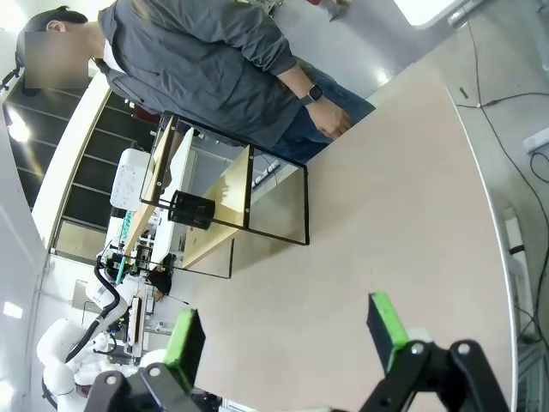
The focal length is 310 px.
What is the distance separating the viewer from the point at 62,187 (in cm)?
476.6

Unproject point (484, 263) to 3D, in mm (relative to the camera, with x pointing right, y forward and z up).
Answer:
(269, 330, -65)

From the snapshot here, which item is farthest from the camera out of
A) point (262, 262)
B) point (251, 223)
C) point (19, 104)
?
point (19, 104)

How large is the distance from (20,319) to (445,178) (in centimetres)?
565.1

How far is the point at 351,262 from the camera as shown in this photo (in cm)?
54.5

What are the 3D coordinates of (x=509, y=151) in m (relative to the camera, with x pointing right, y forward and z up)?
(1.011, 1.046, 0.263)

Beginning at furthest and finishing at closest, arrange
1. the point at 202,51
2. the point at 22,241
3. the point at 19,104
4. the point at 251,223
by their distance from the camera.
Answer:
1. the point at 19,104
2. the point at 22,241
3. the point at 251,223
4. the point at 202,51

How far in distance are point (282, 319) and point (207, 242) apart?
261 mm

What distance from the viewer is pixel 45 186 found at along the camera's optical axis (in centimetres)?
458.0

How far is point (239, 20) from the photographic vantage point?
1.921ft

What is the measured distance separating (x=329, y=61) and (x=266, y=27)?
214.6cm

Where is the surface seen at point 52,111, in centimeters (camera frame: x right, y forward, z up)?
(-444.1, 481.0, 202.2)

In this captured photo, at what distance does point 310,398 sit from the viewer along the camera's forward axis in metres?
0.524

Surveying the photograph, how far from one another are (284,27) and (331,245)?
3.993m

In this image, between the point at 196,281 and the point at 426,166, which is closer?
the point at 426,166

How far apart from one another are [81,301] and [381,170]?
592.3cm

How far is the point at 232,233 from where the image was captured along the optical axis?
2.065 feet

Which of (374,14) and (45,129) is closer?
(374,14)

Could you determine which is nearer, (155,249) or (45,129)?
(155,249)

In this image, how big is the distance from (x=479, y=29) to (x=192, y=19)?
155.8cm

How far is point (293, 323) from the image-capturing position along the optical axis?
639 mm

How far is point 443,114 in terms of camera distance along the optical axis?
43.8 cm

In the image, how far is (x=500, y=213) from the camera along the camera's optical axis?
104.5 centimetres
